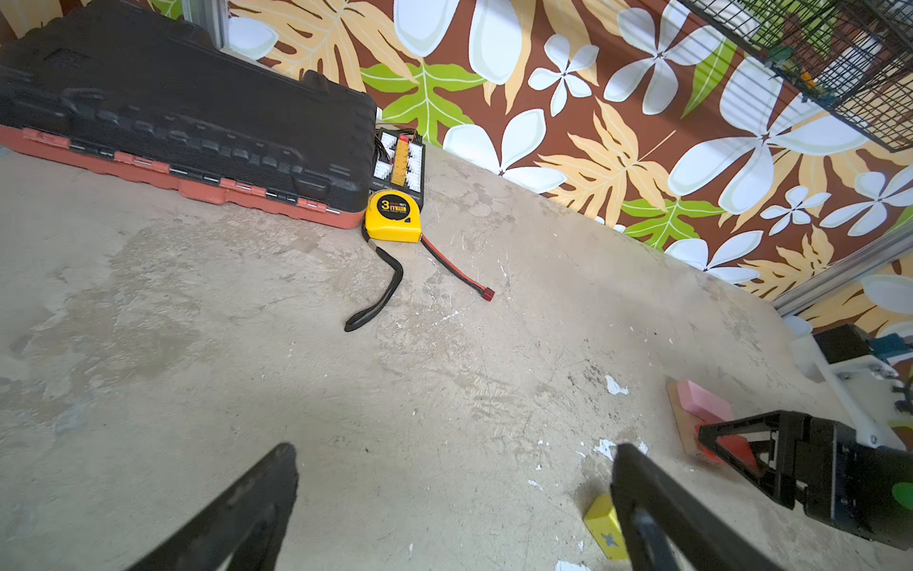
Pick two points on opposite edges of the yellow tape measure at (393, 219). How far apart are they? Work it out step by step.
True size: about 5.6 cm
Edges: (392, 240), (395, 190)
Apparent size = sqrt((395 - 392)^2 + (240 - 190)^2) = 50 px
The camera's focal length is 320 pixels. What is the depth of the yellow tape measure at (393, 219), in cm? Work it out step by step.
Distance = focal length * true size / apparent size = 320 * 5.6 / 50 = 35.8 cm
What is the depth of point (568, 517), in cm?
24.7
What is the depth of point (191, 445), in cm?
18.5
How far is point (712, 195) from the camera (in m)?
0.58
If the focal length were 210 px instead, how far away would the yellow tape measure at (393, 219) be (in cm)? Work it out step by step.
Distance = focal length * true size / apparent size = 210 * 5.6 / 50 = 23.5 cm
